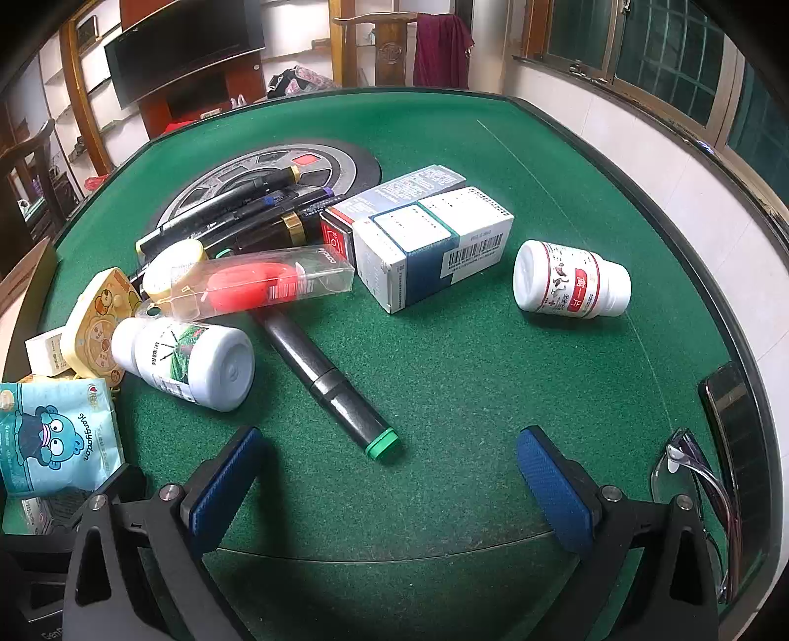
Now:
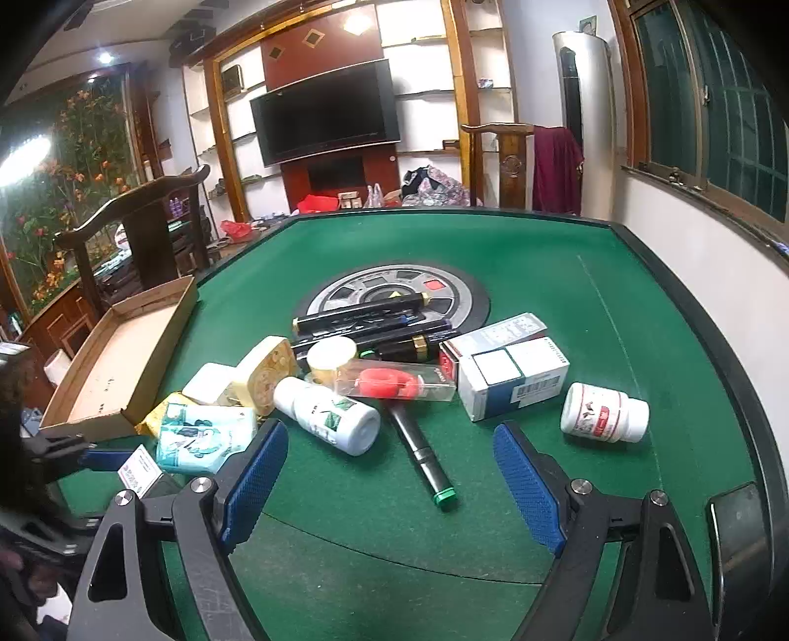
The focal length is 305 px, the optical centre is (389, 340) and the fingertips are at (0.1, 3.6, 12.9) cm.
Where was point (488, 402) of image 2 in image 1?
[408, 279]
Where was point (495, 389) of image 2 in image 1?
[416, 259]
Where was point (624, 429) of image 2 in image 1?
[605, 299]
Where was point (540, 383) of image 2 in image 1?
[478, 245]
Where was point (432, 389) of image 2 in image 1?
[320, 279]
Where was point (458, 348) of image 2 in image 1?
[347, 214]
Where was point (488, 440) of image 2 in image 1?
[421, 336]
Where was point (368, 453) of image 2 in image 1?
[248, 401]
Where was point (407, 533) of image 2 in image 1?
[344, 513]
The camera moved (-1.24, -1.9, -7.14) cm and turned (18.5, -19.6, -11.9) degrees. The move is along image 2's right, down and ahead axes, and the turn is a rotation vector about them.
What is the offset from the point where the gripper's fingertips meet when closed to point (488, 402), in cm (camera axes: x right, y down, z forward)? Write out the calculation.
Same point in image 1: (408, 279)
Lens distortion: too large to triangulate
Estimated depth: about 19.4 cm
Right of the camera: about 6.7 cm
Down from the camera: about 4.1 cm
Offset = (right, down, depth) - fingertips = (6.7, 4.1, 19.4) - (0.1, 3.6, 12.9) = (6.6, 0.5, 6.5) cm
Between the fingers? no
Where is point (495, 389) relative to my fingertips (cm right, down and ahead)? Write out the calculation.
Same point in image 1: (416, 259)
Lens distortion: too large to triangulate
Estimated depth: about 18.8 cm
Right of the camera: about 6.9 cm
Down from the camera: about 3.2 cm
Offset = (right, down, depth) - fingertips = (6.9, 3.2, 18.8) - (0.1, 3.6, 12.9) = (6.8, -0.4, 5.9) cm
Between the fingers? no
